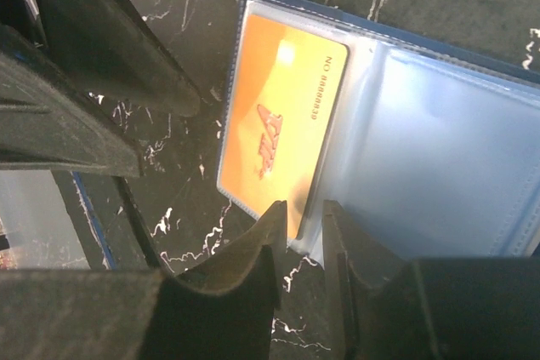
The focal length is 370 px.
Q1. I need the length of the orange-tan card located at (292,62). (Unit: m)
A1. Approx. 0.09 meters

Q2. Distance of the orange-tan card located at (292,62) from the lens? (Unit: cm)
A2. Approx. 15 centimeters

